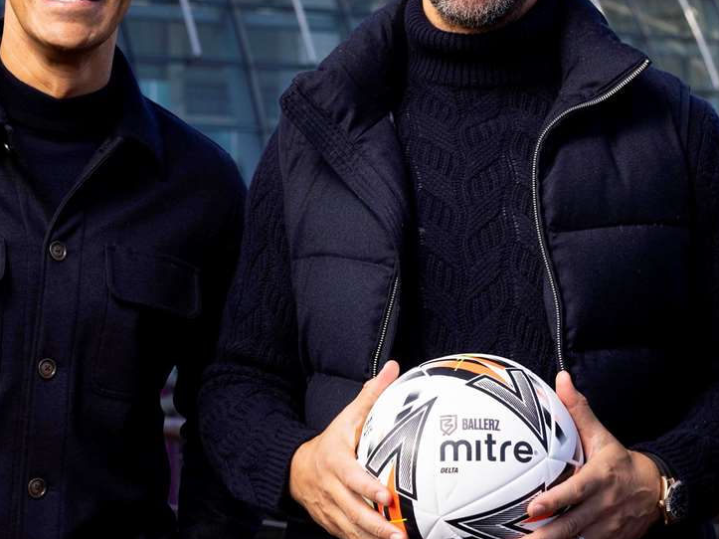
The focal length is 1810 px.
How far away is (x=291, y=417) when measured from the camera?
339 cm

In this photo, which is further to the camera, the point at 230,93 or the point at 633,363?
the point at 230,93

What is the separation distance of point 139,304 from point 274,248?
0.29 metres

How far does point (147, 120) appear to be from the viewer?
3686 millimetres

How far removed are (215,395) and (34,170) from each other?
576 millimetres

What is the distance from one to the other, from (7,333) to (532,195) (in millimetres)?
1033

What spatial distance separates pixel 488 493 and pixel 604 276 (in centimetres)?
52

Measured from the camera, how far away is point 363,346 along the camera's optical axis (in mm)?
3268

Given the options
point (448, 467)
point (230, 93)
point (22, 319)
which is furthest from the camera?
point (230, 93)

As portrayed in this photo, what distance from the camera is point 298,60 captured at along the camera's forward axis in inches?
996

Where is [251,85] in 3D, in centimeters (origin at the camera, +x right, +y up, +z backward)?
(-148, 253, -2473)

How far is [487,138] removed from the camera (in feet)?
11.2

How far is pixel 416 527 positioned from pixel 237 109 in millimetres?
21821

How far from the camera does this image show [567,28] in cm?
346

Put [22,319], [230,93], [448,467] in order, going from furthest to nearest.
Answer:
[230,93]
[22,319]
[448,467]

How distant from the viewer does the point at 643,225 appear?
3.31 meters

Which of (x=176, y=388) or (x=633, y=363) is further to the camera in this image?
(x=176, y=388)

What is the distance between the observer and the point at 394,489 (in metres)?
2.97

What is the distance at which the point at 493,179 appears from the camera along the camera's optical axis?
11.0ft

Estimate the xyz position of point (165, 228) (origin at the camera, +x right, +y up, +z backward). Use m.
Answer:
(-0.39, 0.08, -3.65)

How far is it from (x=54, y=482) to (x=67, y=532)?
97 millimetres

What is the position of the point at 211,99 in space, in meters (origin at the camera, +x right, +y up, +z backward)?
(-2.01, 2.30, -24.55)

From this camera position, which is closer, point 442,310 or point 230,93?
point 442,310
